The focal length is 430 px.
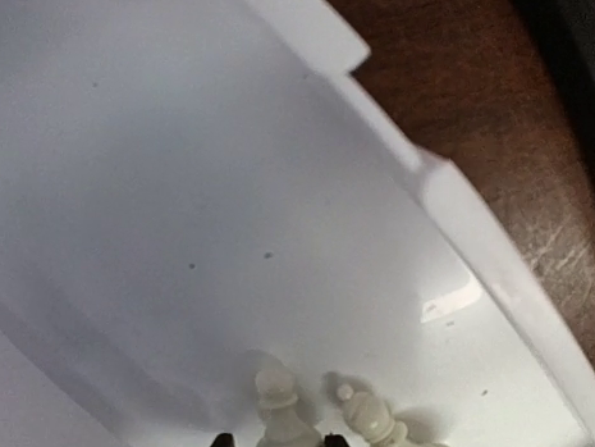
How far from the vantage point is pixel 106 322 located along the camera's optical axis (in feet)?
0.300

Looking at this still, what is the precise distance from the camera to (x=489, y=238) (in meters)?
0.044

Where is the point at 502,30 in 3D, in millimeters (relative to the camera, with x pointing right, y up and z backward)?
(41, 39, -74)

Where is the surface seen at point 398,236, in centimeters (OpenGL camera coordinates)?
(2.0, -0.2, -8.4)

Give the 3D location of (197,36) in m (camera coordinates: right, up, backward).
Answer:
(-0.018, 0.035, -0.074)

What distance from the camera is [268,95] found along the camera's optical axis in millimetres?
77

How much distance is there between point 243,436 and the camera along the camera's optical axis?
0.100 meters

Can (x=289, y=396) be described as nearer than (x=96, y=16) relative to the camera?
No

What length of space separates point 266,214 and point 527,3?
66mm

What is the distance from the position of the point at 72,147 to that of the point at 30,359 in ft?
0.196

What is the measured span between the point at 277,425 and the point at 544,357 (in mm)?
62

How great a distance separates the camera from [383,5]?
7.4cm

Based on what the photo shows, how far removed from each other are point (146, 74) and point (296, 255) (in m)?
0.046

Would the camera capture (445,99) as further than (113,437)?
No

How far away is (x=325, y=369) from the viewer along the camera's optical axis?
9.3cm

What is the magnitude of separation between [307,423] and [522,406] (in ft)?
0.185

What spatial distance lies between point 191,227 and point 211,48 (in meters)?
0.035

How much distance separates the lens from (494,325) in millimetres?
89

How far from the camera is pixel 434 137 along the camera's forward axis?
0.081 metres

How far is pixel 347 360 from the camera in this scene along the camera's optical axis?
0.092m
